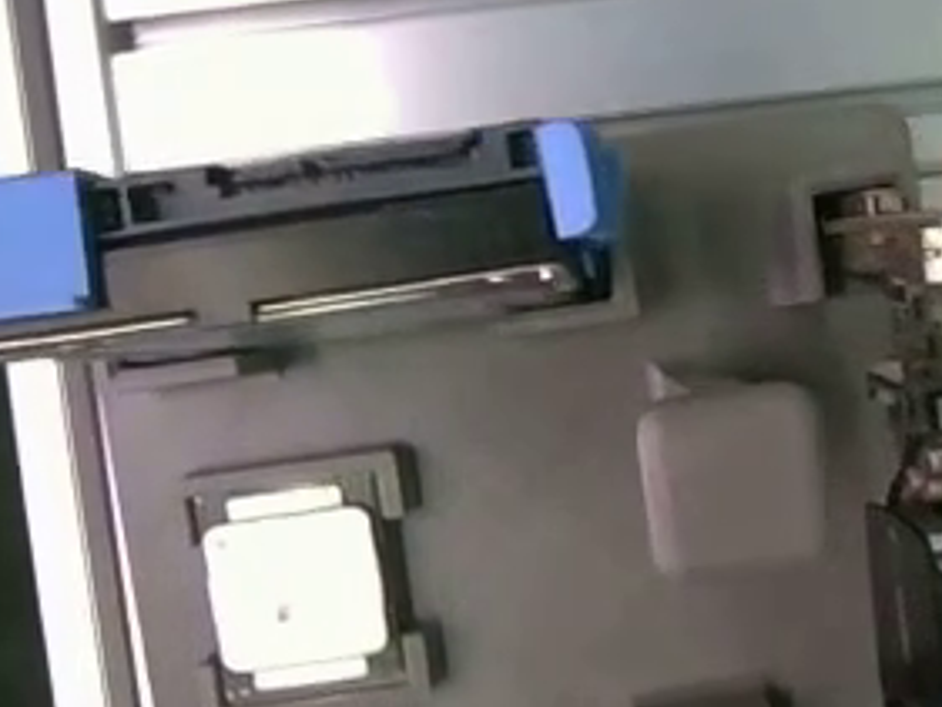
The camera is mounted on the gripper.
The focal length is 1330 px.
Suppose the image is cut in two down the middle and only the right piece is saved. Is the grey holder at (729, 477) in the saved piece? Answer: yes
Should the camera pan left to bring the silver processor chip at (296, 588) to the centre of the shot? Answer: yes
